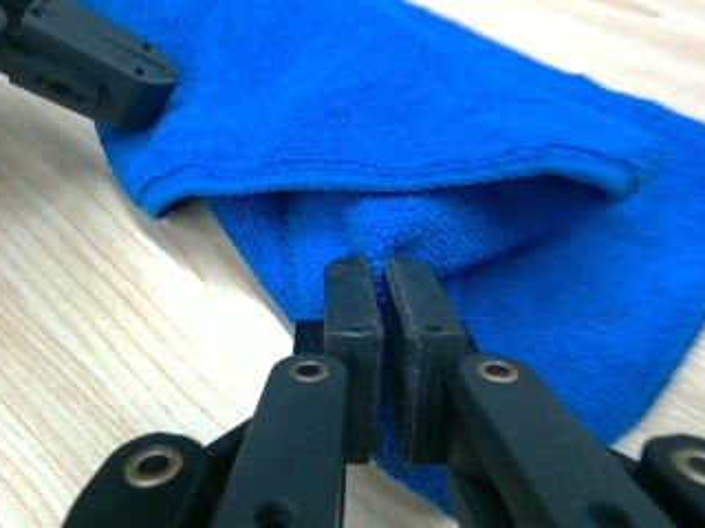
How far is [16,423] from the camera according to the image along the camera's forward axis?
0.389ft

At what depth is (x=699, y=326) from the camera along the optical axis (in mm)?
126

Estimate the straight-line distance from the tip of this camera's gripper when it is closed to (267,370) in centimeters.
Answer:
3.6

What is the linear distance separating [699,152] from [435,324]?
0.13 m

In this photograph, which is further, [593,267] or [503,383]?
[593,267]

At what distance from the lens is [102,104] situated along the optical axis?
0.14 m

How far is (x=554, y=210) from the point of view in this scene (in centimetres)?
10.9

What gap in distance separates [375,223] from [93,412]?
0.287ft

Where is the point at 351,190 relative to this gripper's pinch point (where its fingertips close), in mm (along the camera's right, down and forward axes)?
(-4, -23, -3)

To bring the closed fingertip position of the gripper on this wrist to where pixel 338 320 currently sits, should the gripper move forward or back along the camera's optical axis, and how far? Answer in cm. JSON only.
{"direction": "back", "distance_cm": 3.5}

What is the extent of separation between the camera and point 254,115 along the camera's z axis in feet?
0.43

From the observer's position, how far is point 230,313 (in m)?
0.13

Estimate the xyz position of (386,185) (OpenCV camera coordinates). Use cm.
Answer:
(0.7, -1.6, 9.9)

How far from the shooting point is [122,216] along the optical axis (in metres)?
0.15

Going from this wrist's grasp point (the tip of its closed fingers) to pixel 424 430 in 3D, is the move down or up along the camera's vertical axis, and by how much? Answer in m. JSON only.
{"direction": "down", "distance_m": 0.020}

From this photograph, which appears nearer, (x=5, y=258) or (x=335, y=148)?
(x=335, y=148)

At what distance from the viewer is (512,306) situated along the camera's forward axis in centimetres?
11.1

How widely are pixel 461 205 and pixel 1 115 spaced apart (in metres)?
0.18

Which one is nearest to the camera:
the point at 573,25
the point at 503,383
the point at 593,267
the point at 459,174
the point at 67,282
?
the point at 503,383

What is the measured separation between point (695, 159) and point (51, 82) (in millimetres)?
191

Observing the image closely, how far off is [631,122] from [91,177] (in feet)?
0.60

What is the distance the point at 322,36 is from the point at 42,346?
0.417ft

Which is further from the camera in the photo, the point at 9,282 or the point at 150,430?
the point at 9,282

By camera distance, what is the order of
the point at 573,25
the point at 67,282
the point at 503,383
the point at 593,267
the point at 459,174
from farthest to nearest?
1. the point at 573,25
2. the point at 67,282
3. the point at 593,267
4. the point at 459,174
5. the point at 503,383

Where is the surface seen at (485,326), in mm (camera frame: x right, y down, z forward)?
(29, 14, 108)

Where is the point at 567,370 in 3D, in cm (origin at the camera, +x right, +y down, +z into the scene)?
(4.3, 2.1, 9.8)

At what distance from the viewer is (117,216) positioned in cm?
15.1
